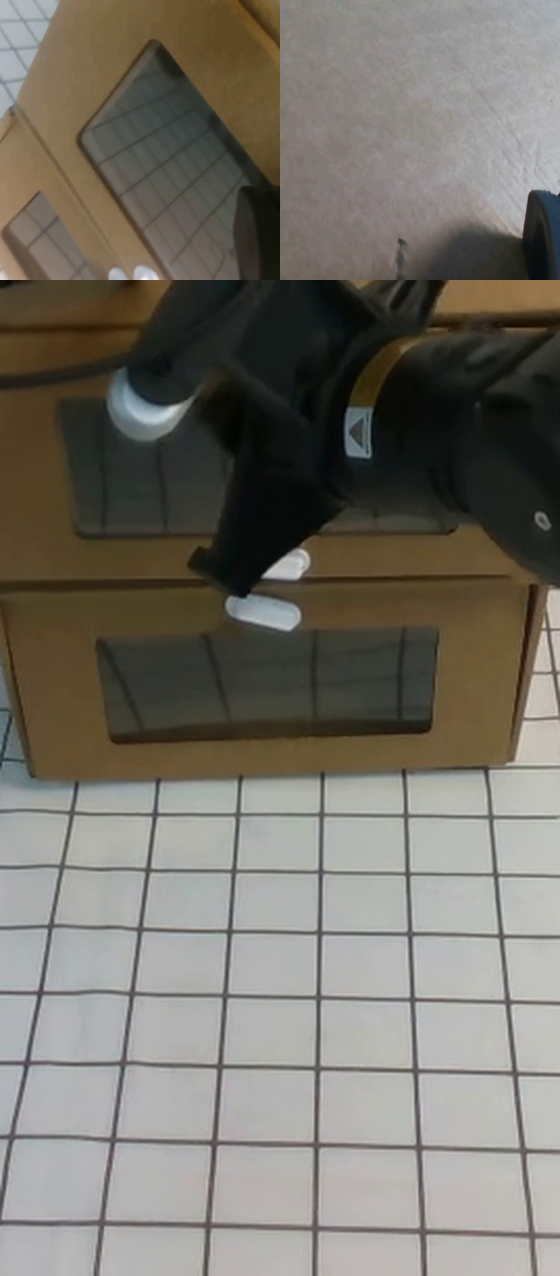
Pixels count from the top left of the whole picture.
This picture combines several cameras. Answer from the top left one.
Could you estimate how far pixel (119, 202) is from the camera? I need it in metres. Pixel (119, 202) sits about 0.182 m away.
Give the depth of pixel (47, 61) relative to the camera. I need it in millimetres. Depth: 179 mm.
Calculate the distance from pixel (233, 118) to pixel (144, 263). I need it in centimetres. Straight line: 9.6 cm.
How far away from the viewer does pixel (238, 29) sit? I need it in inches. Its depth is about 4.4 in.
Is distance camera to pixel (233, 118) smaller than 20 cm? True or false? True
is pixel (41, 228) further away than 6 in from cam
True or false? True
